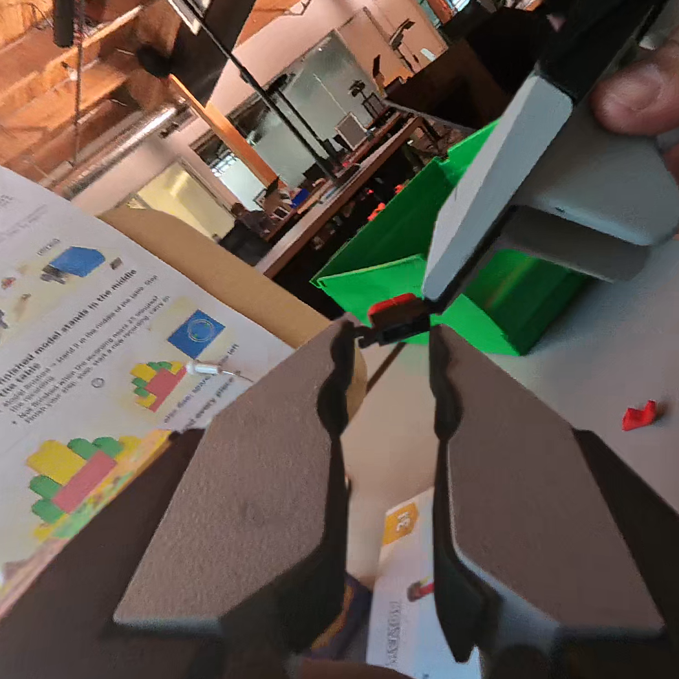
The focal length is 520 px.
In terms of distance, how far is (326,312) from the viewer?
2122 mm

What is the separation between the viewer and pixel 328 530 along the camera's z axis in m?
0.074

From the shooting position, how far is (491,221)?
142 millimetres

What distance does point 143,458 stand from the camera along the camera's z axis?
22.9cm

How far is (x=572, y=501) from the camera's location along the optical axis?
7.5cm

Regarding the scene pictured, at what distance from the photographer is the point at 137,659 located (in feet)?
0.198

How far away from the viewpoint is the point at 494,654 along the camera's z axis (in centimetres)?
6.8

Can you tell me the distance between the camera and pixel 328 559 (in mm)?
72
